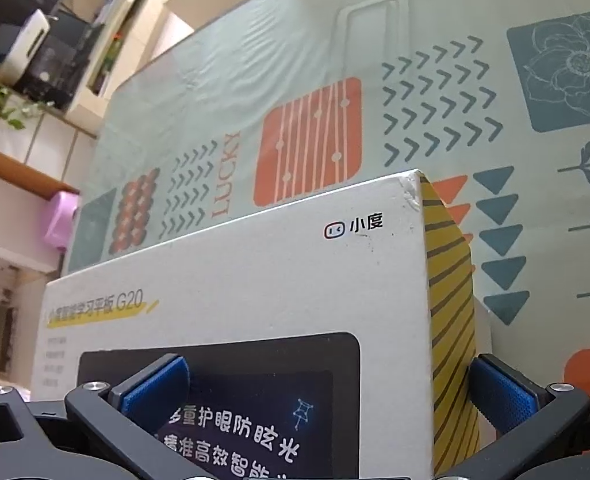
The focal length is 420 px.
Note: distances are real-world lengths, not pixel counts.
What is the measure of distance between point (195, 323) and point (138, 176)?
39.8 cm

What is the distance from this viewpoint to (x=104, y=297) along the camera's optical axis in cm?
17.9

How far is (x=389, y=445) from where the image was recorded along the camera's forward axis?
90mm

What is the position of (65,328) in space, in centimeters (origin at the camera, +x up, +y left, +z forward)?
(-4.3, 11.8, 19.4)

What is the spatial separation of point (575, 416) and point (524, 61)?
0.264m

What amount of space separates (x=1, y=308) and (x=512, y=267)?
3.797 m

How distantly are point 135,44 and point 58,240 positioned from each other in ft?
4.330

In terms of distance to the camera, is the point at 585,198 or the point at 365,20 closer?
the point at 585,198

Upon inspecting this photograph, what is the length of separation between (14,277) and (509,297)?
3564mm

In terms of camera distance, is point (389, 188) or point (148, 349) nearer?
point (389, 188)

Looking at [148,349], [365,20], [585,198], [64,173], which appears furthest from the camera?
[64,173]

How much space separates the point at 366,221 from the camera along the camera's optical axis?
11.3 centimetres

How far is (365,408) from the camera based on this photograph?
0.097 meters

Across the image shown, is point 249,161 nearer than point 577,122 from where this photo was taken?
No

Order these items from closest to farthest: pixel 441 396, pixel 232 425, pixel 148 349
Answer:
pixel 441 396, pixel 232 425, pixel 148 349

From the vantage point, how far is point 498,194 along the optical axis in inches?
9.24

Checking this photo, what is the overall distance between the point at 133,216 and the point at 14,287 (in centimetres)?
320.1

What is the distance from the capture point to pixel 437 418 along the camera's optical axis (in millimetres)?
91

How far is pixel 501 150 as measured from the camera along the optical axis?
0.794 ft

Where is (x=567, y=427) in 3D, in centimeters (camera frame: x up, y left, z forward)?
(-3.6, -5.2, 6.5)

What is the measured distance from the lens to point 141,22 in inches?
97.84

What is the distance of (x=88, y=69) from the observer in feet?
7.315

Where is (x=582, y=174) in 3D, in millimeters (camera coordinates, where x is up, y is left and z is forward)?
(40, -164, 206)
